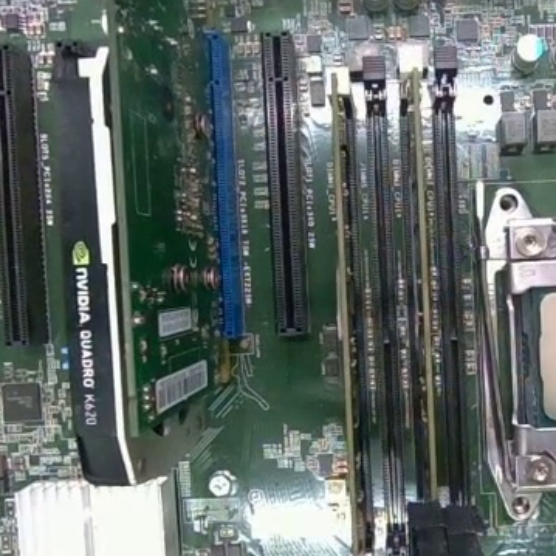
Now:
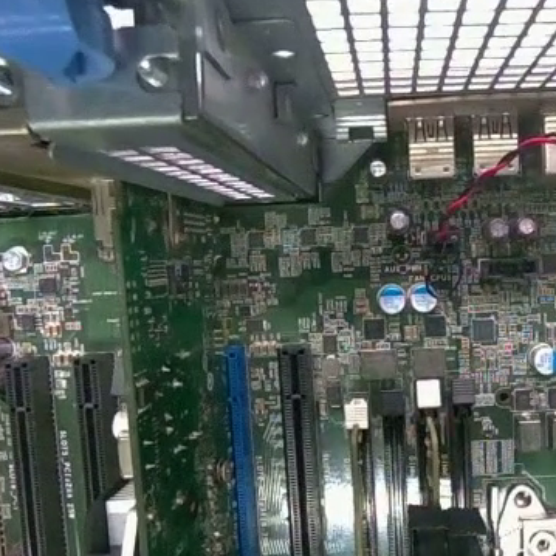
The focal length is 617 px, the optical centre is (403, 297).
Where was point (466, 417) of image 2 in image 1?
[451, 113]
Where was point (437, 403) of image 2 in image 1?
[420, 65]
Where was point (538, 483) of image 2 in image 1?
[524, 189]
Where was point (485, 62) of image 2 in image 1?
out of view
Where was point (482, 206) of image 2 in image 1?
out of view
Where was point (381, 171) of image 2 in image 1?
out of view
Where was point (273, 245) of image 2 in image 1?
out of view
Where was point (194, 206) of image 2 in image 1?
out of view
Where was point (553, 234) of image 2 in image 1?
out of view
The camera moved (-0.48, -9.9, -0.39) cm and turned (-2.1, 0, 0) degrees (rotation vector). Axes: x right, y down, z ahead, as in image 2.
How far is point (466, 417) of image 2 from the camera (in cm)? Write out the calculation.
In image 1: (451, 113)
Lens distortion: small
Corrected for the turn = (451, 113) rotated by (2.1, 0, 0) degrees = (452, 88)
Shift in y = 88 - 417 = -329 px
Pixels from centre = 88 - 297 = -209 px
Depth = (focal length × move down - pixels from centre × move ahead) / shift = (617 × (-9.9) - (-209) × (-0.39)) / (-329) = (-6108.3 - 81.51) / (-329) = -6189.81 / (-329) = 18.8 cm
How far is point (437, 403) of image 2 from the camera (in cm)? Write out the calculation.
In image 1: (420, 65)
Lens distortion: small
Corrected for the turn = (420, 65) rotated by (2.1, 0, 0) degrees = (420, 39)
Shift in y = 39 - 403 = -364 px
Pixels from centre = 39 - 297 = -258 px
Depth = (focal length × move down - pixels from centre × move ahead) / shift = (617 × (-9.9) - (-258) × (-0.39)) / (-364) = (-6108.3 - 100.62) / (-364) = -6208.92 / (-364) = 17.1 cm
